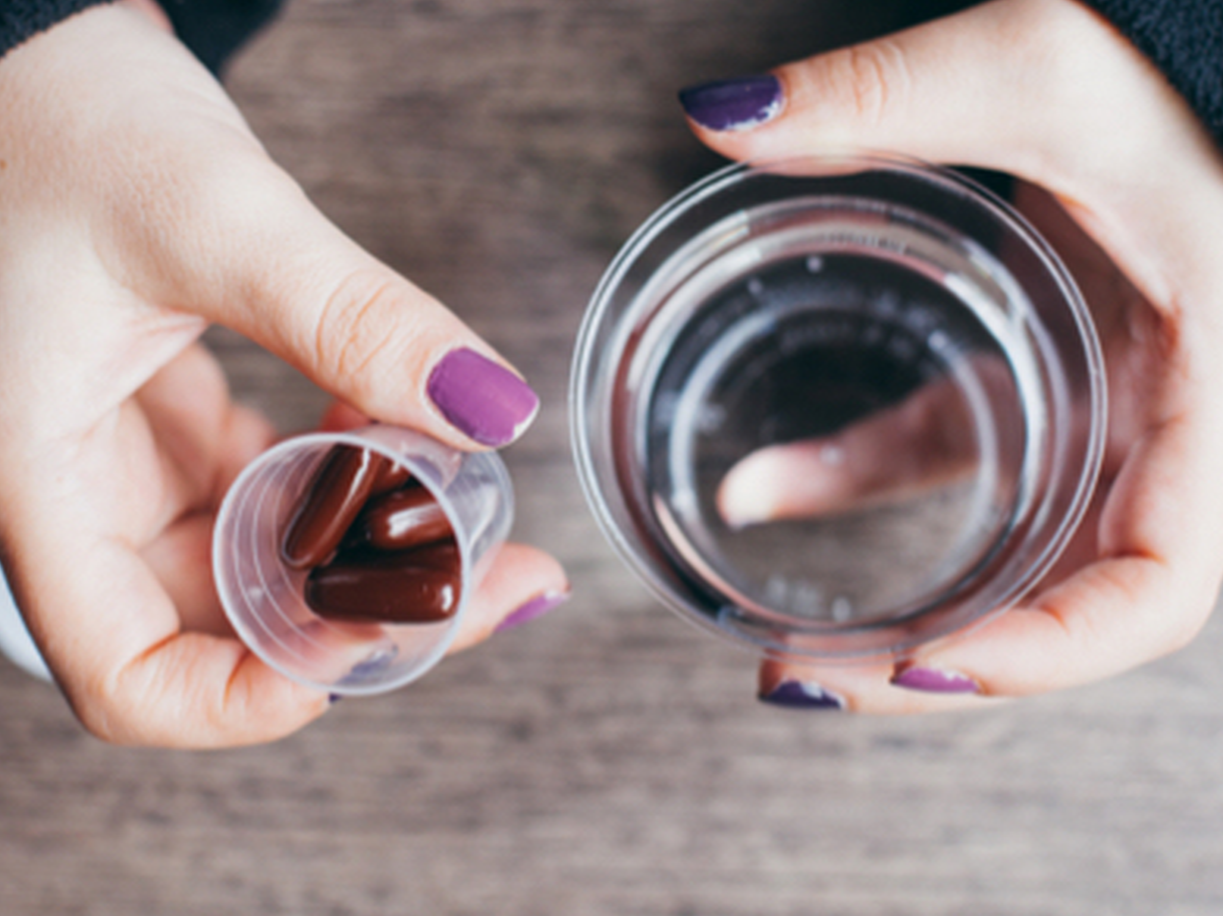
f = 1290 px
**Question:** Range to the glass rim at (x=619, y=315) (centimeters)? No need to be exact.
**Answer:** 20

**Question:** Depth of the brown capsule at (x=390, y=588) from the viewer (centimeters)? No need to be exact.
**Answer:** 17

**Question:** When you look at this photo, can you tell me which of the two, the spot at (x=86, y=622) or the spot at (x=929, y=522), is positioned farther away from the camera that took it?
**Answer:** spot at (x=929, y=522)

